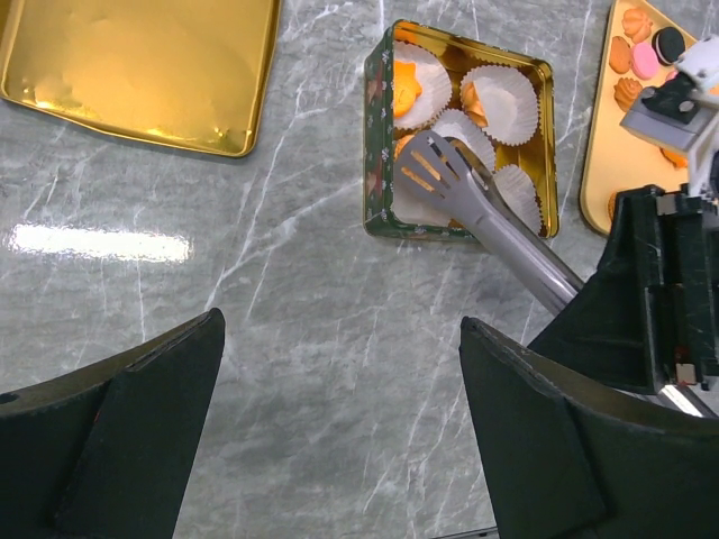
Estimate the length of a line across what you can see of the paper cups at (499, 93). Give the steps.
True size ≈ 8.2 cm
Endpoints: (485, 65), (525, 142)
Size in the image = √((525 - 485)² + (142 - 65)²) = 87 px
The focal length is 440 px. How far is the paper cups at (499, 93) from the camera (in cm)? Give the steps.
Distance from the camera = focal length · true size / size in the image = 440 · 8.2 / 87 = 41.5 cm
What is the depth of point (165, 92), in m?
0.33
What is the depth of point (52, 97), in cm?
29.9
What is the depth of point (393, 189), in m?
0.36
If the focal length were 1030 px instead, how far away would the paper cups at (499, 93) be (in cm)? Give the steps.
Distance from the camera = focal length · true size / size in the image = 1030 · 8.2 / 87 = 97.1 cm
